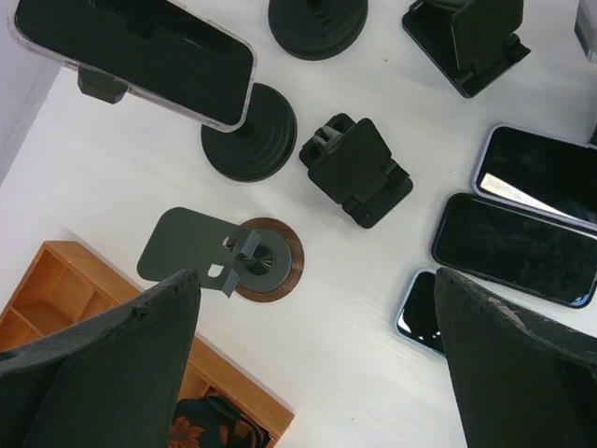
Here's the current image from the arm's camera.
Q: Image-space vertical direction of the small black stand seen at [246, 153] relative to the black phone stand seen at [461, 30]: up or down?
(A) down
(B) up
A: (A)
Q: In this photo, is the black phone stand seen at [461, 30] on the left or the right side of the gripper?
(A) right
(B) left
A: (A)
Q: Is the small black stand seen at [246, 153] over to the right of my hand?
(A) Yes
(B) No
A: (B)
